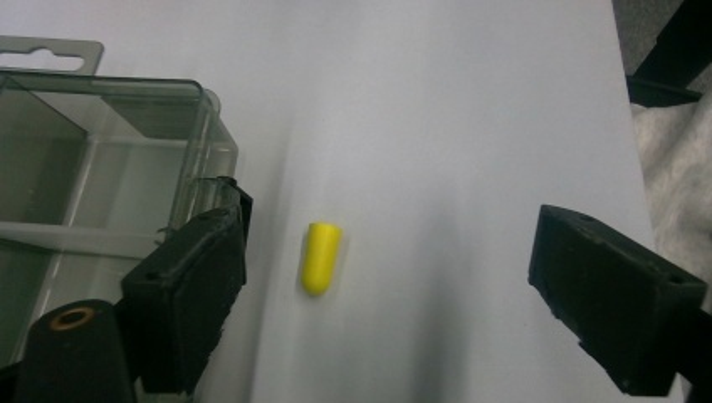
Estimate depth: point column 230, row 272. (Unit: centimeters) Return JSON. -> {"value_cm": 8.5}
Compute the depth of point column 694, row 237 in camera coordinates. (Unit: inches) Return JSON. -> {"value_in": 8.6}
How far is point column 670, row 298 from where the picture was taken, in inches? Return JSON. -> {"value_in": 2.4}
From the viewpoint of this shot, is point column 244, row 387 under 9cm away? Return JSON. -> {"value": false}
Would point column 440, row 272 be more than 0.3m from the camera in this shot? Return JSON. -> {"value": false}
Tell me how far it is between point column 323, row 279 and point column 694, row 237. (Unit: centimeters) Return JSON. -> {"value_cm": 23.5}
